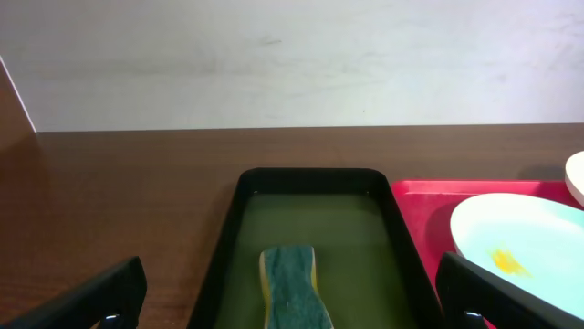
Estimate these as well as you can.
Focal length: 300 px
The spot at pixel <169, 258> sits 323 mm from the camera.
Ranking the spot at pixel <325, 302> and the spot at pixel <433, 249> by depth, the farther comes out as the spot at pixel <433, 249>.
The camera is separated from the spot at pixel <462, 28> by 537 mm.
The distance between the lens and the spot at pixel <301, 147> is 548 mm.
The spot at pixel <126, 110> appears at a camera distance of 609 mm.
